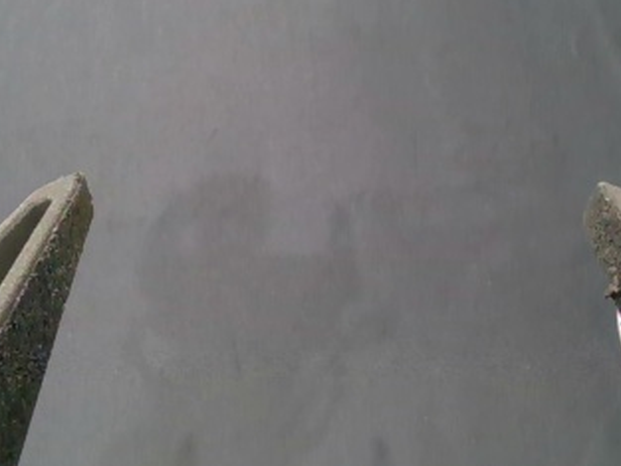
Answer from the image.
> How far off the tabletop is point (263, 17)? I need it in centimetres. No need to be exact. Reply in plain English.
Point (263, 17) is 0 cm above the tabletop.
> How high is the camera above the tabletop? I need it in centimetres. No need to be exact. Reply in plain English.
The camera is 39 cm above the tabletop.
